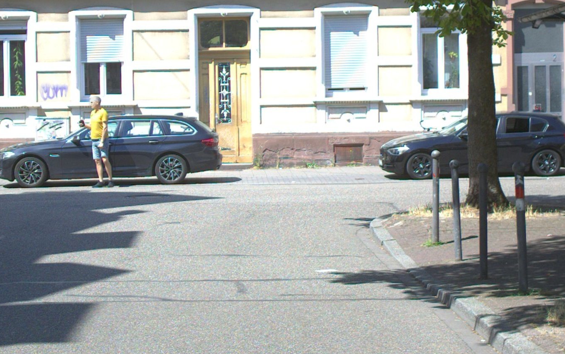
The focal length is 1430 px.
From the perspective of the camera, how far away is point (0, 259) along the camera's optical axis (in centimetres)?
1547

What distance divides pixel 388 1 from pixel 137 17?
20.2 ft

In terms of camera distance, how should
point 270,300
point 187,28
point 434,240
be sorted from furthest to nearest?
point 187,28, point 434,240, point 270,300

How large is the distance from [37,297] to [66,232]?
250 inches

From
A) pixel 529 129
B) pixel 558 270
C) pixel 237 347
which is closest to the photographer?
pixel 237 347

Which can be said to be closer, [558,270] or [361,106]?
[558,270]

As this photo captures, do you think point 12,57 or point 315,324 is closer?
point 315,324

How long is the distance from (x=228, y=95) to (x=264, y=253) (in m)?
19.9

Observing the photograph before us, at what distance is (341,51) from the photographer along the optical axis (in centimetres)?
3536

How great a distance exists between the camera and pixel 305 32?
35.1 m

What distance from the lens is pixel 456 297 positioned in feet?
38.1

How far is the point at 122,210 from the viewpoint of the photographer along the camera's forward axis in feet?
71.8

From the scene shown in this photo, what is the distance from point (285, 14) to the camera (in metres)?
35.1

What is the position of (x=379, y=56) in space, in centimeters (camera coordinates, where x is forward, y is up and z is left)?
(3535, 295, -238)

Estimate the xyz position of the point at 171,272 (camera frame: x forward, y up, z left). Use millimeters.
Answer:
(13994, -927, 1086)

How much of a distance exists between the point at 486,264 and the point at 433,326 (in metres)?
3.92

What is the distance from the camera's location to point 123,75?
39567 mm

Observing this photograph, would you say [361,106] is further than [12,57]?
No

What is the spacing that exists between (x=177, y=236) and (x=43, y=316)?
648 centimetres

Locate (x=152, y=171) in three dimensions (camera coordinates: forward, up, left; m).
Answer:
(30.33, 0.11, 2.77)

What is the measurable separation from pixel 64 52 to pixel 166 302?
2380cm

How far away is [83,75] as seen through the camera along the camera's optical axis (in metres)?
34.9

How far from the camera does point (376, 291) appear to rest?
41.1 feet
